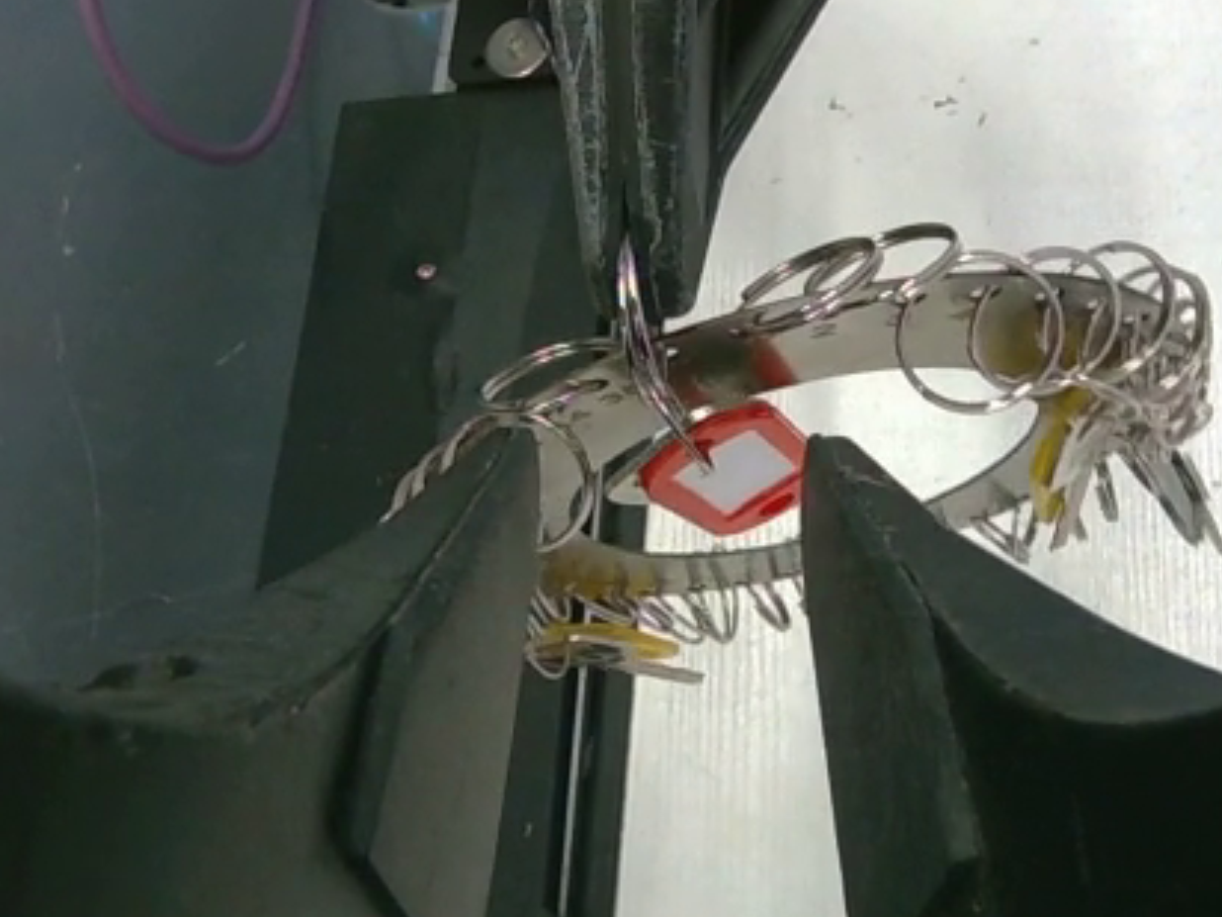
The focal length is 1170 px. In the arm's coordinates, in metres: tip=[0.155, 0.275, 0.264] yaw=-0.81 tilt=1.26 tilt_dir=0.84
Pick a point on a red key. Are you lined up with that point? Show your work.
Red key: at (751, 446)
Where the gripper would land if lowered straight down: (714, 509)
Gap right in the picture ≈ 0.006 m
Gap up in the picture ≈ 0.008 m
Picture right, in the arm's axes = (cos(yaw), sin(yaw)) = (cos(-0.81), sin(-0.81)) = (0.689, -0.724)
Picture up, in the arm's axes = (-sin(yaw), cos(yaw)) = (0.724, 0.689)
Move = gap right × picture right + gap up × picture up = 0.006 × (0.689, -0.724) + 0.008 × (0.724, 0.689) = (0.010, 0.001) m
Target = tip + move = (0.155, 0.275) + (0.010, 0.001) = (0.165, 0.276) m
Length of the move = √(0.010² + 0.001²) = 0.010 m
Lined up (within 0.02 m)? 0.010 < 0.02, so yes
